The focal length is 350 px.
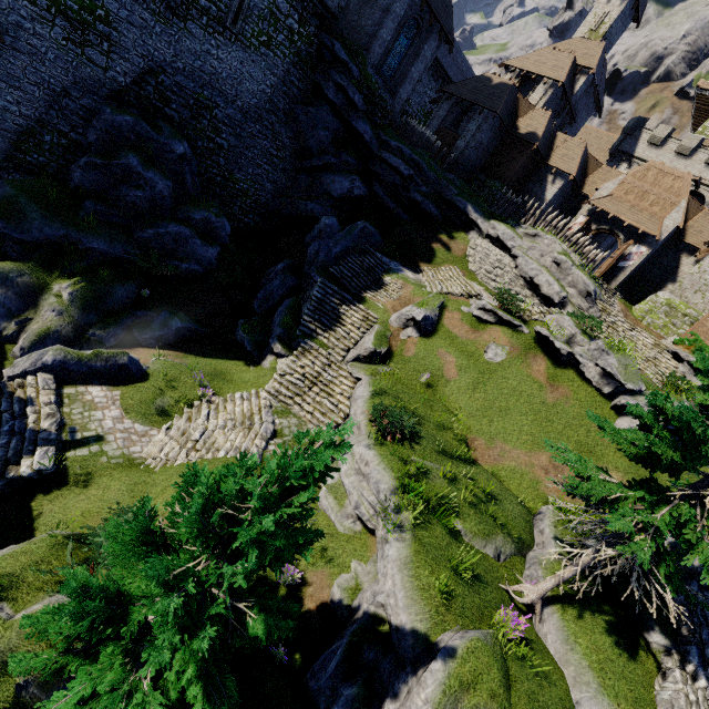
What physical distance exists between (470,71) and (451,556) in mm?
53158

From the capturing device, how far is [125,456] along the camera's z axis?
11.8 m

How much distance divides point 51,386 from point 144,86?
16355 millimetres

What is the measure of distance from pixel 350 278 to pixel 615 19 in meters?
40.1

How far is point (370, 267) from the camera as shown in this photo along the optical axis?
23.0 metres

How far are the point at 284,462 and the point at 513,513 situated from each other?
422 inches

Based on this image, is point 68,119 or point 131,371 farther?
point 68,119

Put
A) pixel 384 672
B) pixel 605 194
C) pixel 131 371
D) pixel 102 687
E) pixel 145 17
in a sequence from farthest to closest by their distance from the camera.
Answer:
pixel 605 194
pixel 145 17
pixel 131 371
pixel 384 672
pixel 102 687

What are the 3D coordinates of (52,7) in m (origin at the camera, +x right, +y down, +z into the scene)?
(-13.05, -15.01, 15.32)

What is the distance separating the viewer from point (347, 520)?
10727 millimetres

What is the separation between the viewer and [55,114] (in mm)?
17312

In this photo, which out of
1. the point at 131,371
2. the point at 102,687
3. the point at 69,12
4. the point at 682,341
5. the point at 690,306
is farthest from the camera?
the point at 690,306

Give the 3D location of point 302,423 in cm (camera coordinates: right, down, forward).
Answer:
(-219, 295, 1509)

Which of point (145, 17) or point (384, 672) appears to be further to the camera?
point (145, 17)

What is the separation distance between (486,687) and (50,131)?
26.8 metres

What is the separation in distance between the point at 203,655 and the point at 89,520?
6.85m

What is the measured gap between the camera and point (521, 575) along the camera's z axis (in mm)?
10320

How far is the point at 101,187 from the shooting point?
1777 centimetres

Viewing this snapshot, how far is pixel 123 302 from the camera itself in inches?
713

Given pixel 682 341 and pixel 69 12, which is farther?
pixel 682 341

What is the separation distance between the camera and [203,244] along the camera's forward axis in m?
20.5

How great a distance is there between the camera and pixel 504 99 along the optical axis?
2927cm

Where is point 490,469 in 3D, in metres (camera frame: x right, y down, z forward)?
(5.66, 4.78, 14.79)
